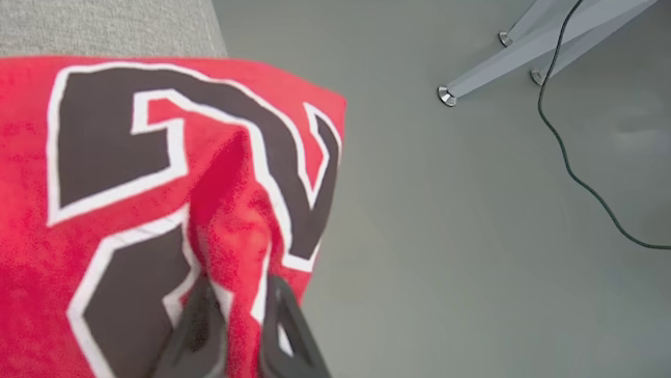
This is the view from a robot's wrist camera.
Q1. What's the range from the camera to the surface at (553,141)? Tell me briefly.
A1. Roughly 1.051 m from the viewpoint.

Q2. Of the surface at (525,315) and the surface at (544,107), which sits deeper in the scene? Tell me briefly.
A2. That would be the surface at (544,107).

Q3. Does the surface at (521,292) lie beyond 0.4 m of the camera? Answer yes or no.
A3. Yes.

